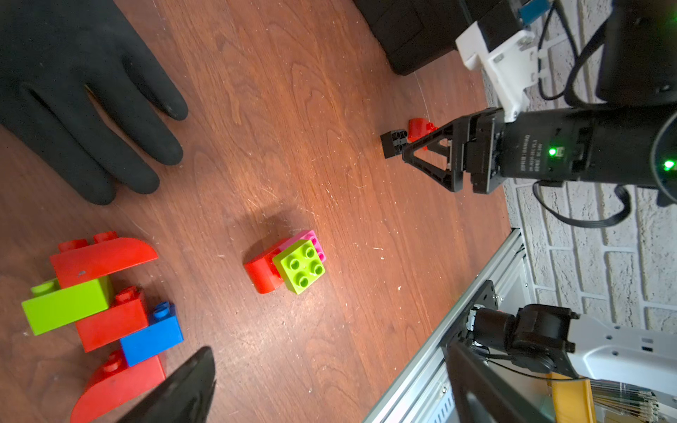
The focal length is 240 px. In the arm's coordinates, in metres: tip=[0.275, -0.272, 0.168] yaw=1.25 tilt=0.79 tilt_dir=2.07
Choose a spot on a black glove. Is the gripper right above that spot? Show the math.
Black glove: pixel (84, 98)
Going straight down, the gripper lands at: (239, 285)
Offset right in the picture ≈ -0.105 m
Offset up in the picture ≈ 0.126 m
Picture right, in the arm's axes = (cos(yaw), sin(yaw)) = (cos(1.25), sin(1.25)) = (0.315, 0.949)
Picture up, in the arm's axes = (-sin(yaw), cos(yaw)) = (-0.949, 0.315)
Move = offset right × picture right + offset up × picture up = -0.105 × (0.315, 0.949) + 0.126 × (-0.949, 0.315) = (-0.153, -0.060) m
New position = tip + move = (0.275, -0.272) + (-0.153, -0.060) = (0.122, -0.332) m
Length of the move = √((-0.153)² + (-0.060)²) = 0.164 m
Lined up (within 0.02 m)? 0.164 ≥ 0.02, so no
